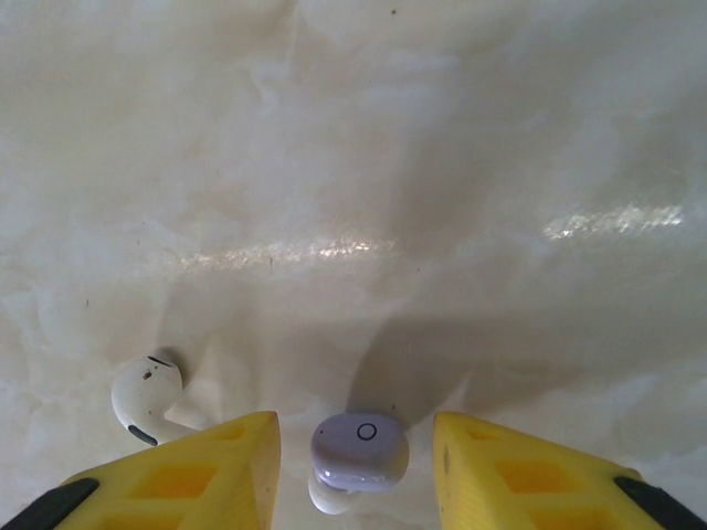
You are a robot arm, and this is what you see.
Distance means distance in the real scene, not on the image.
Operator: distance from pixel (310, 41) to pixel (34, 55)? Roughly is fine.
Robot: 7cm
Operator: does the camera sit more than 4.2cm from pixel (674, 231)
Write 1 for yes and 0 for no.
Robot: 1
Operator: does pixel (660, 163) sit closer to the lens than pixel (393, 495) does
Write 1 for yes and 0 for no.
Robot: 1
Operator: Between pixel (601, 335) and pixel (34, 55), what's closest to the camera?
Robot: pixel (601, 335)
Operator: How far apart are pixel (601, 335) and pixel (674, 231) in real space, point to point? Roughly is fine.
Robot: 2cm
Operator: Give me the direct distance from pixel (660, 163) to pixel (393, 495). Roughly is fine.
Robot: 9cm
